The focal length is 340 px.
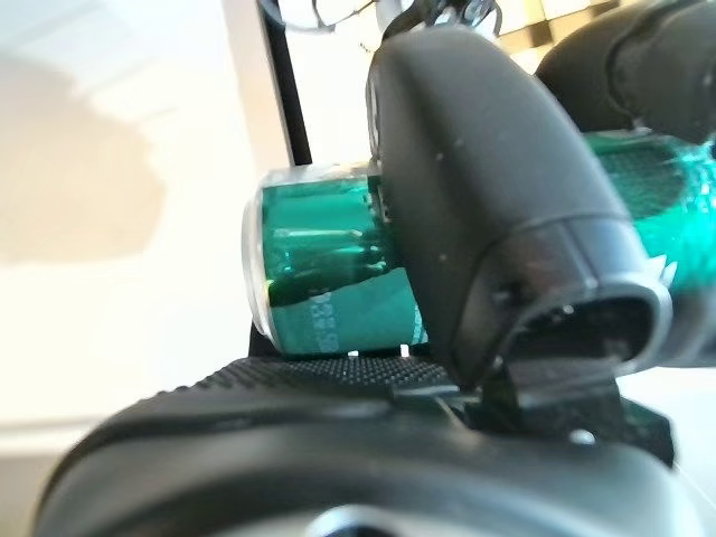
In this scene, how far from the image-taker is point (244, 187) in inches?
13.31

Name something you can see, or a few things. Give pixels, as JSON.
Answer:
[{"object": "can", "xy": [326, 291]}]

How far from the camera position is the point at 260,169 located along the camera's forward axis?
1.095 feet

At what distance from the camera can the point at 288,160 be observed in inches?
12.87
